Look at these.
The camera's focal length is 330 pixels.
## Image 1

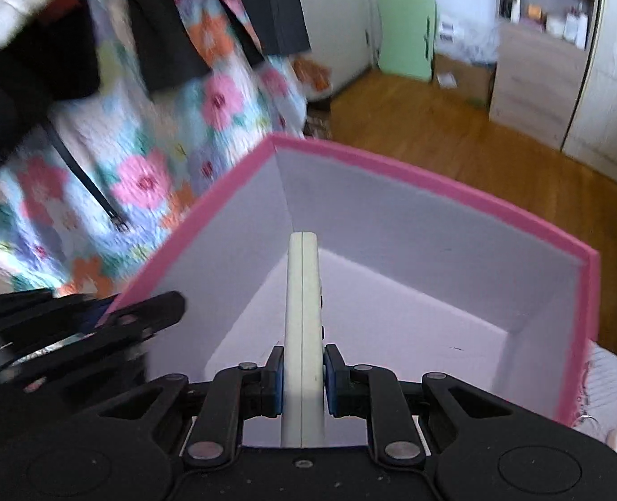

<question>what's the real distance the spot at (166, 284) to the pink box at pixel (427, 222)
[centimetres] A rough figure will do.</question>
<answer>15</answer>
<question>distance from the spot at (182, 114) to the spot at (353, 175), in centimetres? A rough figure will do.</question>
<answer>76</answer>
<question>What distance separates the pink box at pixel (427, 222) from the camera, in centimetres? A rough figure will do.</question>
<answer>19</answer>
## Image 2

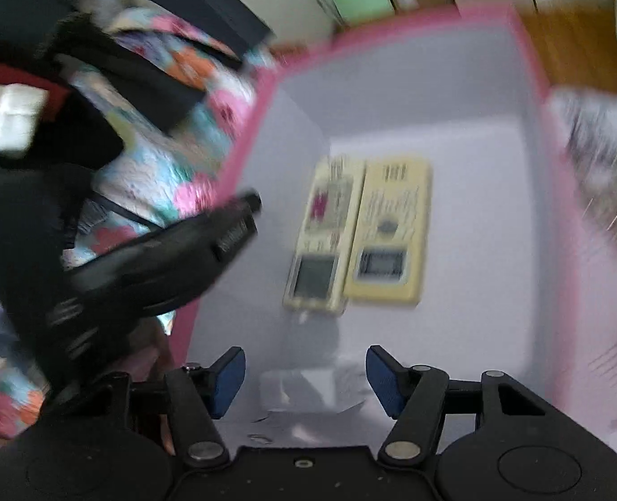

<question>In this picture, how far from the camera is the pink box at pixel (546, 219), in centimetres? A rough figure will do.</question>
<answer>18</answer>
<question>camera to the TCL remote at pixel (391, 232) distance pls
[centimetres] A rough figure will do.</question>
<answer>24</answer>
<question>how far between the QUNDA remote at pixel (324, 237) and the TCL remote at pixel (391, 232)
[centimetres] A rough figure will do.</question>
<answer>6</answer>
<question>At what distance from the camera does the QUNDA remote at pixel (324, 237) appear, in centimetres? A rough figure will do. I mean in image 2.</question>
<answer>27</answer>
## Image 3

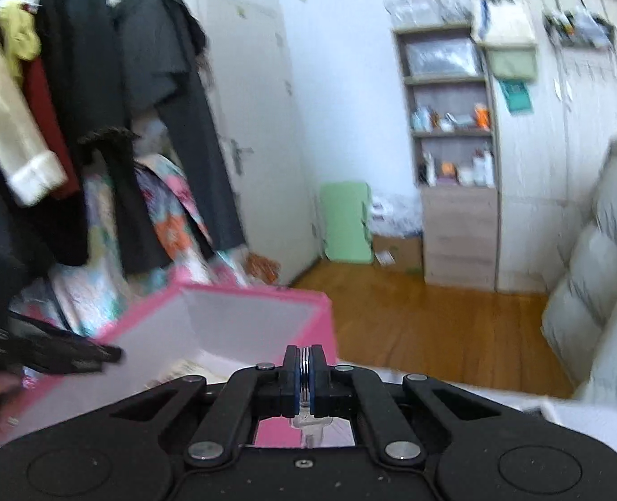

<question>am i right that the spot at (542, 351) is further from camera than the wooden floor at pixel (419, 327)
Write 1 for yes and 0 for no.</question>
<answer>0</answer>
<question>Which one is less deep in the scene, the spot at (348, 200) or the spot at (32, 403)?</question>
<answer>spot at (32, 403)</answer>
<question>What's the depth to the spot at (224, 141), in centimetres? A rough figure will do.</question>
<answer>167</answer>
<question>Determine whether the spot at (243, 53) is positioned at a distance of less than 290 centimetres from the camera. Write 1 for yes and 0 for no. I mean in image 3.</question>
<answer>1</answer>
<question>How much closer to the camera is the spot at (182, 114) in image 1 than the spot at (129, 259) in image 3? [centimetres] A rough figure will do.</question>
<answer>14</answer>
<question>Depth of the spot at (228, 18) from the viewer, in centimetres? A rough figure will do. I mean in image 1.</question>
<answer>72</answer>
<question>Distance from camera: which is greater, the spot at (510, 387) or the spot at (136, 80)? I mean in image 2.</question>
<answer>spot at (136, 80)</answer>
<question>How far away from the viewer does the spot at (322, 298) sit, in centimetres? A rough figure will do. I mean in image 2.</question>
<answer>25</answer>
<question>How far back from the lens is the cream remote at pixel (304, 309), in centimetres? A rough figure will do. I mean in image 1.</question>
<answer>14</answer>
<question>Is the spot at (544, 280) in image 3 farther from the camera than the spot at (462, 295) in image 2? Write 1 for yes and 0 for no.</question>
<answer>1</answer>
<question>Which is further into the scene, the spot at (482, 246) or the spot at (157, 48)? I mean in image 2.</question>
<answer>spot at (157, 48)</answer>
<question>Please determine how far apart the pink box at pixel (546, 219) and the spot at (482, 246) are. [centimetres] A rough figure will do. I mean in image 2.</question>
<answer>5</answer>
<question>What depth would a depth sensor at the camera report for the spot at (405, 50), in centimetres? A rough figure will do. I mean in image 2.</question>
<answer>21</answer>
